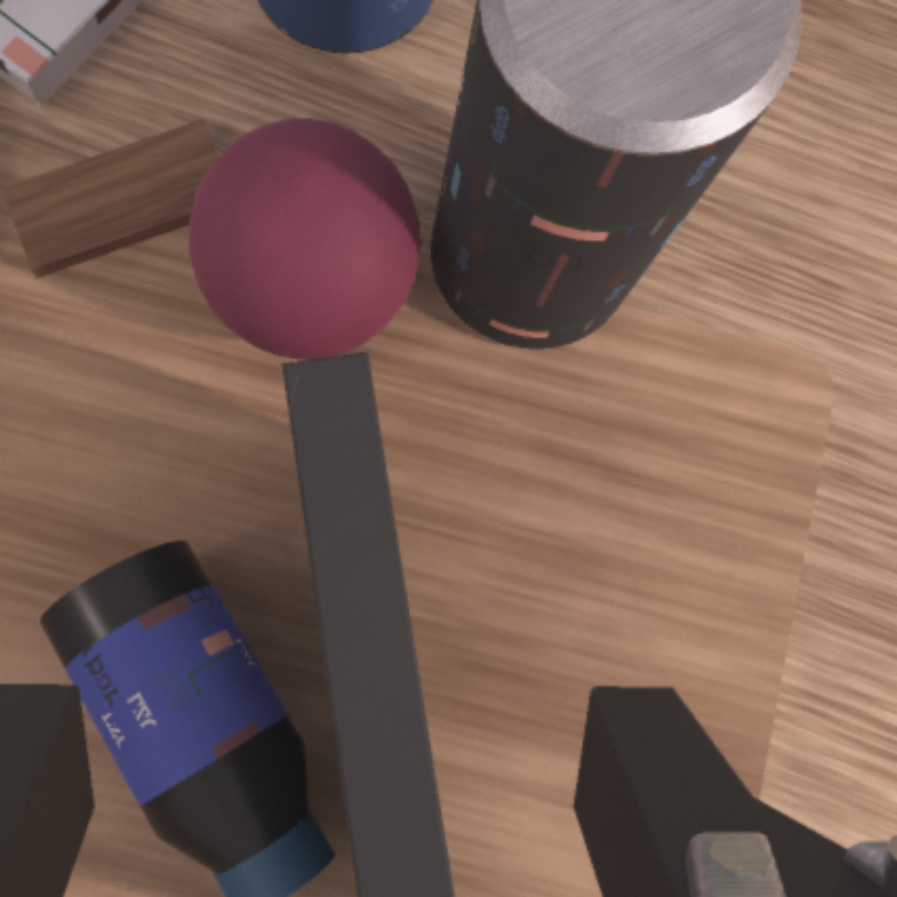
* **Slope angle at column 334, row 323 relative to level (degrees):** 69
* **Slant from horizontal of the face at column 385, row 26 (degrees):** 90
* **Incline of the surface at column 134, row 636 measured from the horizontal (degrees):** 3
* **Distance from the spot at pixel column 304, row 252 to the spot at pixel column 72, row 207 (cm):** 10.4
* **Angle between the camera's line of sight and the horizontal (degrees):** 75
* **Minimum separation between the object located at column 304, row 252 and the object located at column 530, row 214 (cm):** 0.7
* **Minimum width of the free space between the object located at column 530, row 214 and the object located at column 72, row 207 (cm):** 6.4
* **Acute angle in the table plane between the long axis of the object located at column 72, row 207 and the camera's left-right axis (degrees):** 23
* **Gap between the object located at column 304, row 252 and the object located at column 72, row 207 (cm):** 1.3
